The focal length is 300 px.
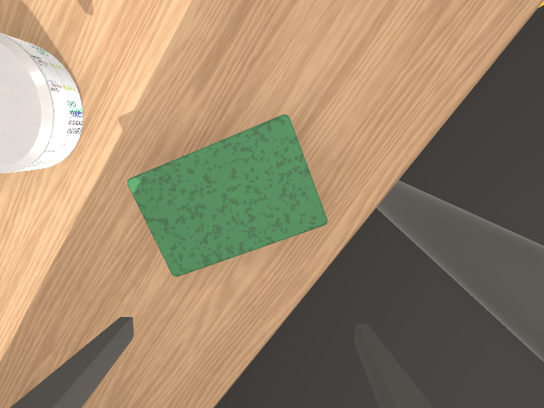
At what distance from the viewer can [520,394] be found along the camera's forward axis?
313 mm

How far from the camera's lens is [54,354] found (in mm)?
262

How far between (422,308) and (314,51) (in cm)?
47.9

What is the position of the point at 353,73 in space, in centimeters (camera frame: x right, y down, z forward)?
(5.2, -8.4, 19.4)

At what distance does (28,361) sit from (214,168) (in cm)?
25.7

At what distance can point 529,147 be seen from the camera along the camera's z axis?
51.9 cm

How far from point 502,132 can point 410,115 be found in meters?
0.57

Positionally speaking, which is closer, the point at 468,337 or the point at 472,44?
the point at 472,44

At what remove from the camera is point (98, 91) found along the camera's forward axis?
208 millimetres

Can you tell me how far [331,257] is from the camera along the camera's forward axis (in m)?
0.22

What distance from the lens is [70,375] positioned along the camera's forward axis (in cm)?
7.6

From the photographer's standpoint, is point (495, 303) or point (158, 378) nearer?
point (158, 378)

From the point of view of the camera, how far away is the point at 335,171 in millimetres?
208

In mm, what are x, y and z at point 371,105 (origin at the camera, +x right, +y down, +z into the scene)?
(65, -64, 197)

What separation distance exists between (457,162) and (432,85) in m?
0.60

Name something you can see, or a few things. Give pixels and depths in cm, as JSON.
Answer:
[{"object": "sponge", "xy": [229, 197], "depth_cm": 18.1}, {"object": "can", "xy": [36, 108], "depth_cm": 17.9}]

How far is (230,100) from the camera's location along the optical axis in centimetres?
20.3
